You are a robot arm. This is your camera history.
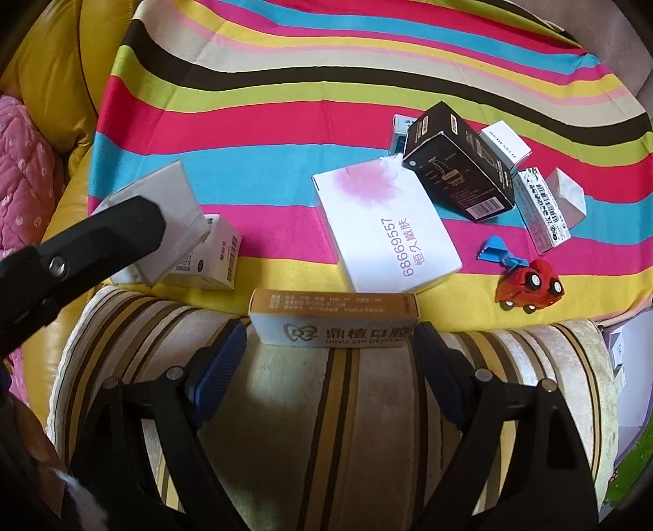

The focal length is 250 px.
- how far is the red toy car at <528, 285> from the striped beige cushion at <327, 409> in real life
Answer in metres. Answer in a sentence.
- As the crow flies, the striped beige cushion at <327, 409> to the red toy car at <528, 285> is 0.141 m.
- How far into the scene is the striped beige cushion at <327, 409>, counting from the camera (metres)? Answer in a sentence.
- The striped beige cushion at <327, 409> is at a depth of 0.096 m.
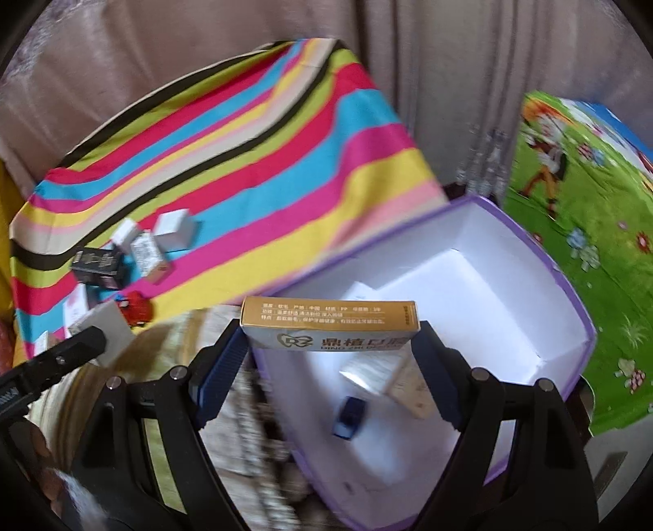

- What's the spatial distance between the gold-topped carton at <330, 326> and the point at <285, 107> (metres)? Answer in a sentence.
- The distance separating the gold-topped carton at <330, 326> and the point at <285, 107> is roughly 0.440 m.
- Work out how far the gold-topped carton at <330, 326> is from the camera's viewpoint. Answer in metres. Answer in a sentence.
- In camera coordinates, the gold-topped carton at <330, 326> has a depth of 0.104 m.
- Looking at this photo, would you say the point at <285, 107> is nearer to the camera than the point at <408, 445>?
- Nope
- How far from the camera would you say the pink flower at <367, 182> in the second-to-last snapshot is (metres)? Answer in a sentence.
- The image puts the pink flower at <367, 182> in the second-to-last snapshot at a depth of 0.152 m.
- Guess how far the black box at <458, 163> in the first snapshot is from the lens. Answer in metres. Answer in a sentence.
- The black box at <458, 163> in the first snapshot sits 0.133 m from the camera.
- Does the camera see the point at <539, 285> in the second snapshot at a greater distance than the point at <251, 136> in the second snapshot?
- Nope
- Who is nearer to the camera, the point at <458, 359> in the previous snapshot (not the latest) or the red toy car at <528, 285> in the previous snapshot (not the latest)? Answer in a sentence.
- Checking the point at <458, 359> in the previous snapshot (not the latest) against the red toy car at <528, 285> in the previous snapshot (not the latest), the one with less depth is the point at <458, 359> in the previous snapshot (not the latest).
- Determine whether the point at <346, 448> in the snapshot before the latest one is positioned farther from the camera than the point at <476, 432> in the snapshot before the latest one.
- Yep
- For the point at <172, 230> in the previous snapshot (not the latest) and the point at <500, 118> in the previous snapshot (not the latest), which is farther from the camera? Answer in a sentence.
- Ranking the point at <172, 230> in the previous snapshot (not the latest) and the point at <500, 118> in the previous snapshot (not the latest) by depth, the farther comes out as the point at <500, 118> in the previous snapshot (not the latest).
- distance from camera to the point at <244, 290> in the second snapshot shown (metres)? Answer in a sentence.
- The z-distance from the camera to the point at <244, 290> in the second snapshot shown is 0.237 m.
